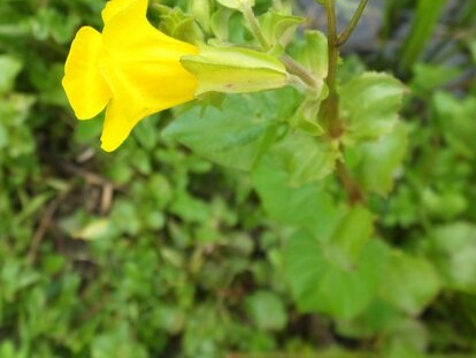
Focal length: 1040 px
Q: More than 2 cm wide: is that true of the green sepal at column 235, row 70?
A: No.
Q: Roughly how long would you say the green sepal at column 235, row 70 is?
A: Approx. 2 cm.
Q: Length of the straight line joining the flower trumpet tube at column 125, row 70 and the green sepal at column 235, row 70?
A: Approx. 2 cm.
